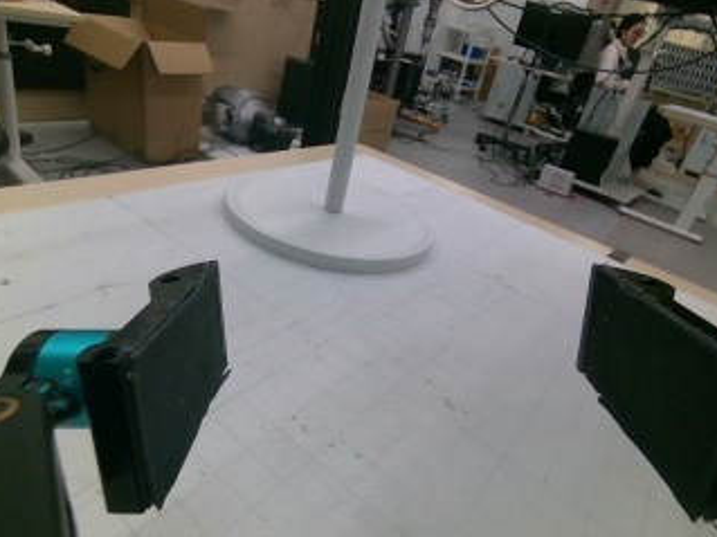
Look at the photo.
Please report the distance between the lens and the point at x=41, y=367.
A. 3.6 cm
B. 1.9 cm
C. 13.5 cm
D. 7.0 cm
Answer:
D.
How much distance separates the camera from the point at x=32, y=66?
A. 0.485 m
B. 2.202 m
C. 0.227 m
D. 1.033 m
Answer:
B.
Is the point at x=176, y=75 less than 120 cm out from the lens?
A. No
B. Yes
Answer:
A.
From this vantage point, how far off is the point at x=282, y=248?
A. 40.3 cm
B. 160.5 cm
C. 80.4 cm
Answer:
A.
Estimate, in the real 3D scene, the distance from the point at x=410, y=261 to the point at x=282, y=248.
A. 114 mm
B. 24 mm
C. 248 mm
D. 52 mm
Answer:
A.
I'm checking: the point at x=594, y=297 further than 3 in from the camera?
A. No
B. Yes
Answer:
B.
